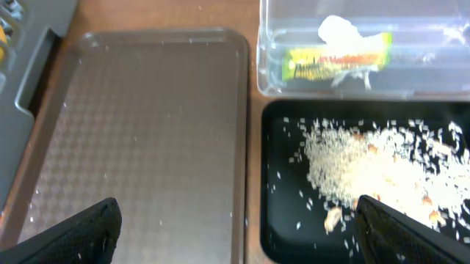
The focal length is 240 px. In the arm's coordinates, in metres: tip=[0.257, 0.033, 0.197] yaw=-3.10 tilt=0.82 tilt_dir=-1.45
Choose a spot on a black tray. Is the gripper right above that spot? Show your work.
Black tray: pixel (292, 246)
Spot straight below the gripper: (247, 225)
Offset right in the image ≈ 0.051 m
Offset up in the image ≈ -0.021 m
Image right, in the arm's axes = (cos(yaw), sin(yaw)) = (cos(-3.10), sin(-3.10)) = (-0.999, -0.042)
Image up, in the arm's axes = (-sin(yaw), cos(yaw)) = (0.042, -0.999)
Move = offset right · image right + offset up · image up = 0.051 · (-0.999, -0.042) + (-0.021) · (0.042, -0.999) = (-0.052, 0.019) m
New position = tip + move = (0.257, 0.033) + (-0.052, 0.019) = (0.205, 0.052) m
Distance to move = √((-0.052)² + 0.019²) = 0.055 m
Lined up (within 0.02 m)? 0.055 ≥ 0.02, so no
